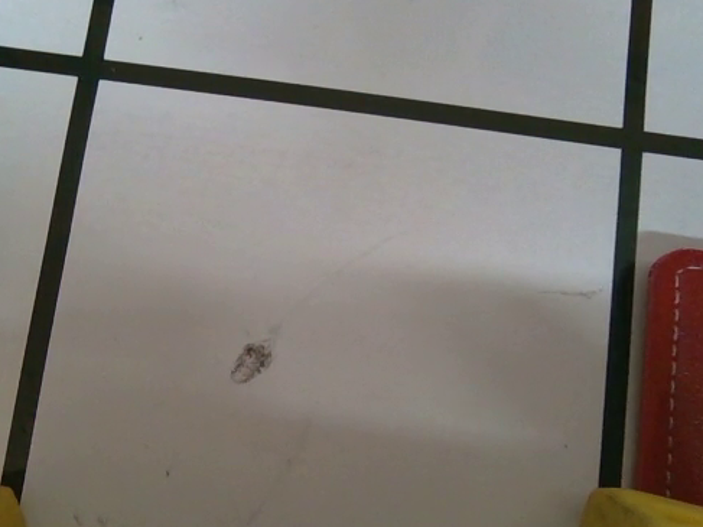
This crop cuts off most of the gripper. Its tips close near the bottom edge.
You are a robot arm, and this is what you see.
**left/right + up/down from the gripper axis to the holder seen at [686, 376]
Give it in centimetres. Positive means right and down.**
+6, -2

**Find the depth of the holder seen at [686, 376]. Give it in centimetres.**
10

